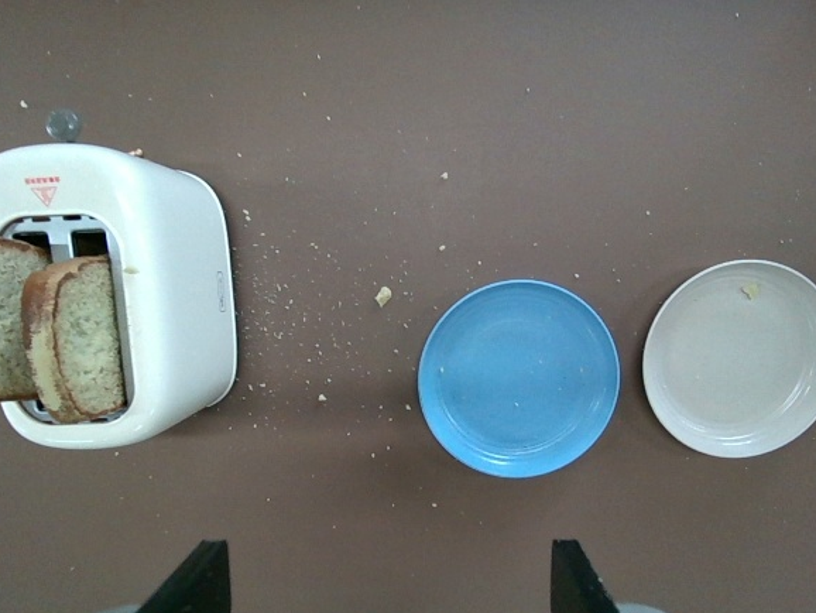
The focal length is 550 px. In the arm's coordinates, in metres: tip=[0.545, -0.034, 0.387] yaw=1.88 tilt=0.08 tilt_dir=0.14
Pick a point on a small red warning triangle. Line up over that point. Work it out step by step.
Small red warning triangle: pixel (44, 191)
Spot straight below the gripper: (421, 342)
Gap right in the picture ≈ -0.255 m
Gap up in the picture ≈ 0.138 m
Picture right, in the arm's axes = (cos(yaw), sin(yaw)) = (cos(1.88), sin(1.88)) = (-0.304, 0.953)
Picture up, in the arm's axes = (-sin(yaw), cos(yaw)) = (-0.953, -0.304)
Move = gap right × picture right + gap up × picture up = -0.255 × (-0.304, 0.953) + 0.138 × (-0.953, -0.304) = (-0.054, -0.285) m
Target = tip + move = (0.545, -0.034) + (-0.054, -0.285) = (0.491, -0.319) m
Length of the move = √((-0.054)² + (-0.285)²) = 0.290 m
Already lined up (within 0.02 m)? 0.290 ≥ 0.02, so no
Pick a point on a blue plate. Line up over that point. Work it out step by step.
Blue plate: pixel (521, 363)
Spot straight below the gripper: (421, 342)
Gap right in the picture ≈ 0.101 m
Gap up in the picture ≈ -0.024 m
Picture right, in the arm's axes = (cos(yaw), sin(yaw)) = (cos(1.88), sin(1.88)) = (-0.304, 0.953)
Picture up, in the arm's axes = (-sin(yaw), cos(yaw)) = (-0.953, -0.304)
Move = gap right × picture right + gap up × picture up = 0.101 × (-0.304, 0.953) + (-0.024) × (-0.953, -0.304) = (-0.008, 0.104) m
Target = tip + move = (0.545, -0.034) + (-0.008, 0.104) = (0.537, 0.070) m
Length of the move = √((-0.008)² + 0.104²) = 0.104 m
Already lined up (within 0.02 m)? 0.104 ≥ 0.02, so no
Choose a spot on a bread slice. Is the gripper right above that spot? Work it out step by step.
Bread slice: pixel (3, 262)
Spot straight below the gripper: (421, 342)
Gap right in the picture ≈ -0.269 m
Gap up in the picture ≈ 0.090 m
Picture right, in the arm's axes = (cos(yaw), sin(yaw)) = (cos(1.88), sin(1.88)) = (-0.304, 0.953)
Picture up, in the arm's axes = (-sin(yaw), cos(yaw)) = (-0.953, -0.304)
Move = gap right × picture right + gap up × picture up = -0.269 × (-0.304, 0.953) + 0.090 × (-0.953, -0.304) = (-0.004, -0.284) m
Target = tip + move = (0.545, -0.034) + (-0.004, -0.284) = (0.541, -0.318) m
Length of the move = √((-0.004)² + (-0.284)²) = 0.284 m
Lined up (within 0.02 m)? 0.284 ≥ 0.02, so no
